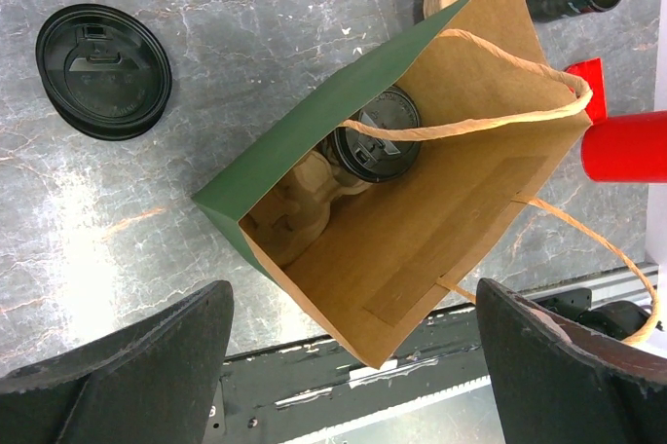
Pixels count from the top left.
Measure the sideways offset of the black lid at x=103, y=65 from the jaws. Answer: 20 cm left
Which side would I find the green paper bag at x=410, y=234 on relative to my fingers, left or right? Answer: right
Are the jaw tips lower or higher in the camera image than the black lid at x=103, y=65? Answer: lower
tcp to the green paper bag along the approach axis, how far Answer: about 12 cm
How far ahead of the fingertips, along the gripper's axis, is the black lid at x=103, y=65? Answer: about 23 cm
